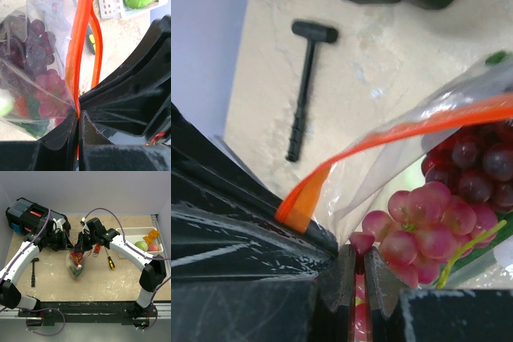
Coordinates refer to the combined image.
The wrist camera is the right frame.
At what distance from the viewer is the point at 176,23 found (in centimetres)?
51.3

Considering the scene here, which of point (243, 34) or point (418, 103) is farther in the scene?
point (243, 34)

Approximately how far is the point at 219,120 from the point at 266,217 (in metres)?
0.606

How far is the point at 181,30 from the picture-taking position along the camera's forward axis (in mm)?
523

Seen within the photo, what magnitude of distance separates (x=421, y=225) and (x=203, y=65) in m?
0.561

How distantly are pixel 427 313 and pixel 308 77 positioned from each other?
0.441 metres

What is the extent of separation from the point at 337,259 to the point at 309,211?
0.021 m

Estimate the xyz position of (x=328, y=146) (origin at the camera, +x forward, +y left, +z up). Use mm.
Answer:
(448, 19, 34)

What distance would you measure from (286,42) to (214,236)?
17.00 inches

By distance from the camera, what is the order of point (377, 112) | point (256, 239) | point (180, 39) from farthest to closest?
point (180, 39) → point (377, 112) → point (256, 239)

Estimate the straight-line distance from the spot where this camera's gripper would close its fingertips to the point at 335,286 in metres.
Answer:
0.059

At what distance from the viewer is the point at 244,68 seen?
22.61 inches

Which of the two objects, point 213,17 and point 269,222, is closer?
point 269,222

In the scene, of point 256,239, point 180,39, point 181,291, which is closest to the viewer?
point 181,291

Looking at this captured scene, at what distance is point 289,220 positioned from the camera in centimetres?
11.8

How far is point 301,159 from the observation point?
0.494 m

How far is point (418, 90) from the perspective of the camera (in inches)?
13.26

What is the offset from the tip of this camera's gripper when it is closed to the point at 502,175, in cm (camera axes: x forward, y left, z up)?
(1.4, -7.7, 3.5)

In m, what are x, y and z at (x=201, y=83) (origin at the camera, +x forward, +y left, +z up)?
(0.596, 0.261, 0.162)

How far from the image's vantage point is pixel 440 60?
0.315m

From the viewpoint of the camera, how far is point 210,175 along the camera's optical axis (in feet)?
0.367

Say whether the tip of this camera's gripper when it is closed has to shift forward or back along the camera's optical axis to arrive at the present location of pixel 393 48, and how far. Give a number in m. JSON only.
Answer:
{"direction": "forward", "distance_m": 0.208}

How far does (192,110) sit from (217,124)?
0.199 ft

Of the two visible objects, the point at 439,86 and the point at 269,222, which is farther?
the point at 439,86

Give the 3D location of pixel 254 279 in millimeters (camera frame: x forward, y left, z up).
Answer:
(129, 36, -45)

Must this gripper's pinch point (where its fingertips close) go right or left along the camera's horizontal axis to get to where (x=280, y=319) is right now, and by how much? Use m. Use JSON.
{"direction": "left", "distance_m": 0.016}

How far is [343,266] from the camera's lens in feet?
0.350
